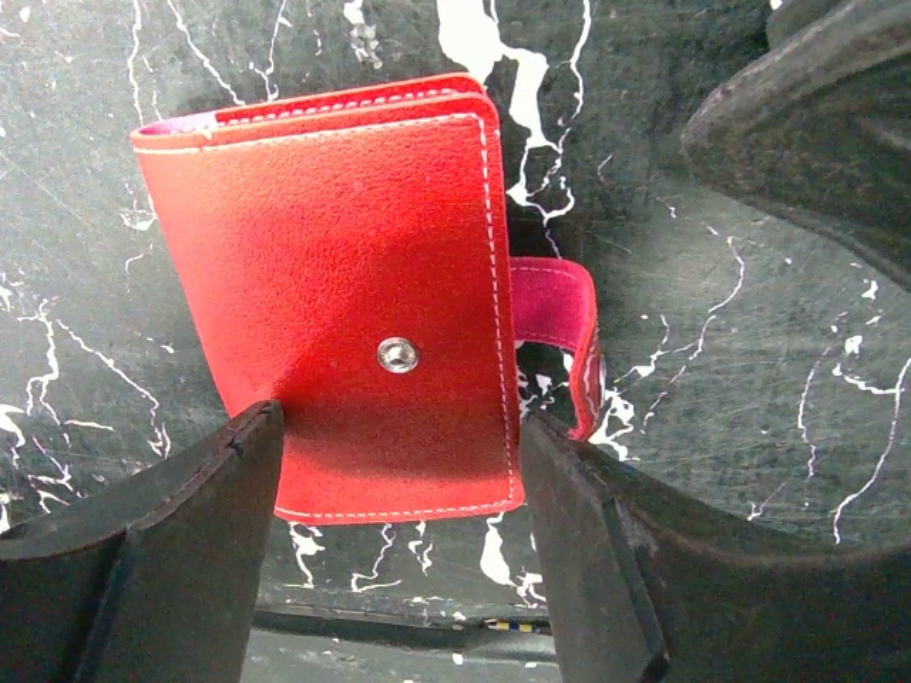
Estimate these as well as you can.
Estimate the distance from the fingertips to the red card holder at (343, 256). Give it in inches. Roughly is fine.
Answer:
2
